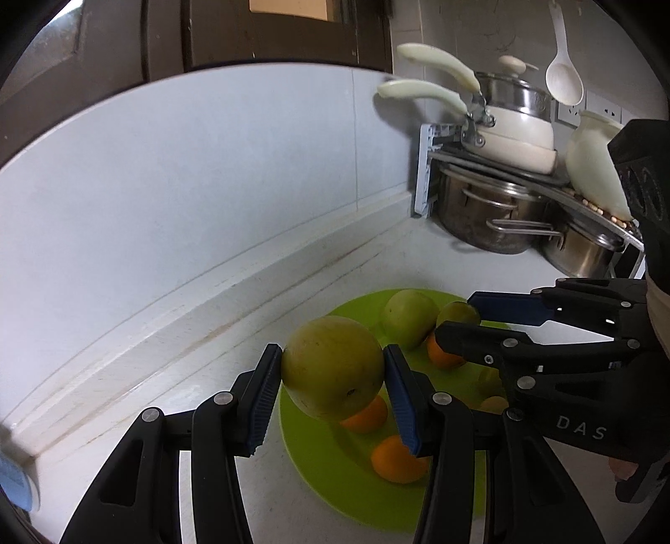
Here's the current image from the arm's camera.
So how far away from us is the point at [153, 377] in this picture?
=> 206 mm
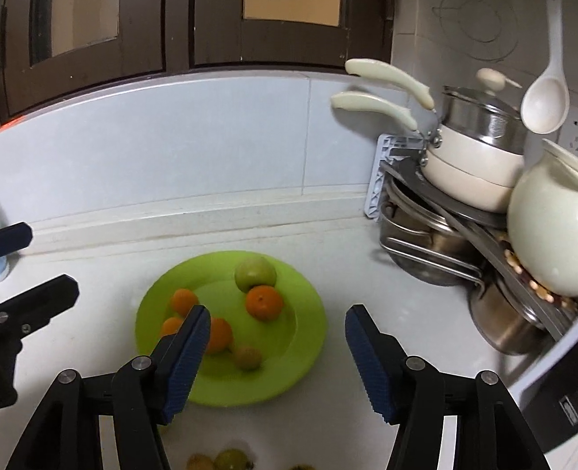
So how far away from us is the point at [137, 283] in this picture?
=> 346 mm
